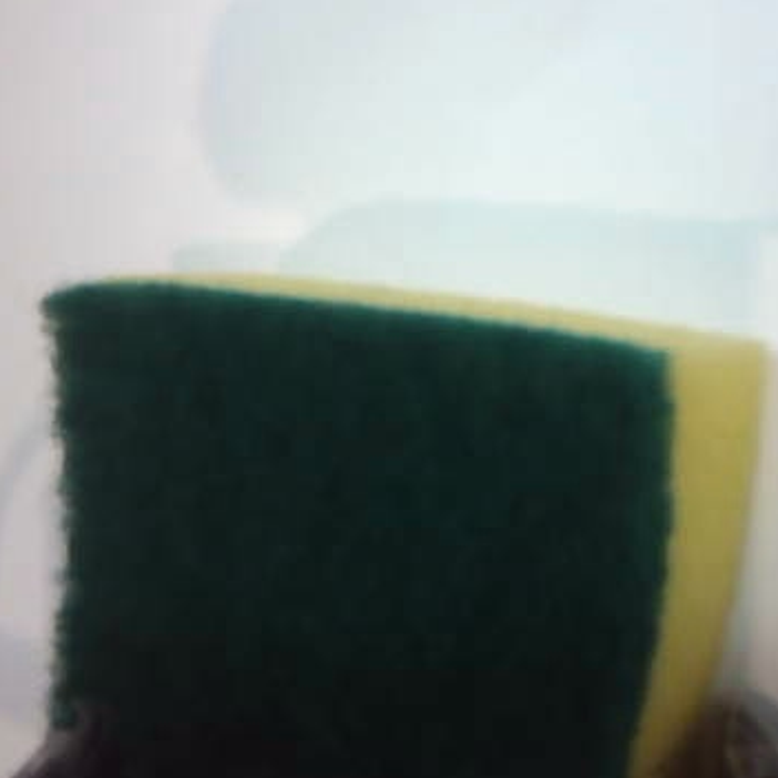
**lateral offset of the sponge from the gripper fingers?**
0.2 cm to the left.

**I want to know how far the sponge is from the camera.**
Roughly 9.4 cm.

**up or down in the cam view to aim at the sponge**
Up.

